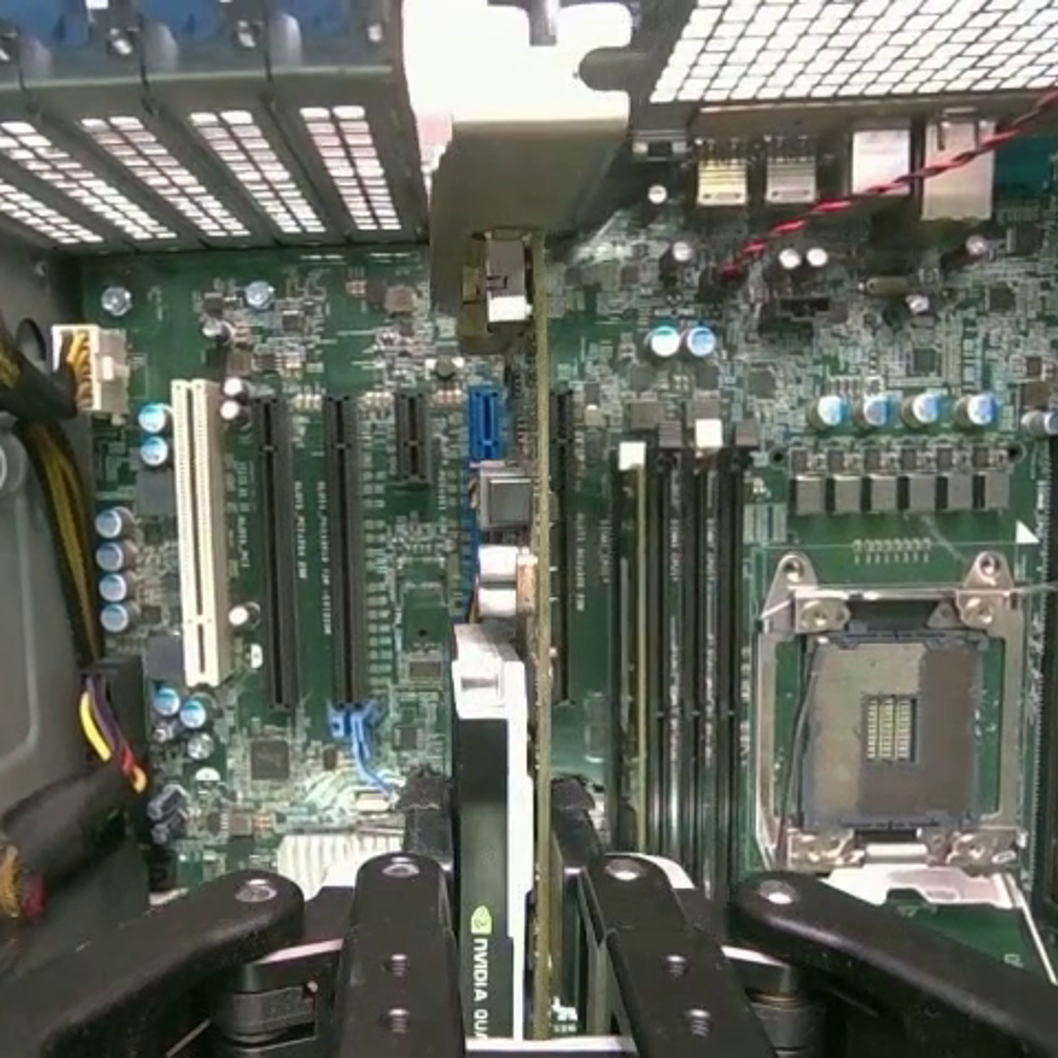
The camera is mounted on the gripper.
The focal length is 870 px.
Query: Would a 3 centimetres slot accommodate the bare CPU socket widthwise? (yes/no)
Result: No
Query: Can you tell how far the motherboard is from the camera? A rough figure will do. Don't use digits.
Result: Twenty-five centimetres
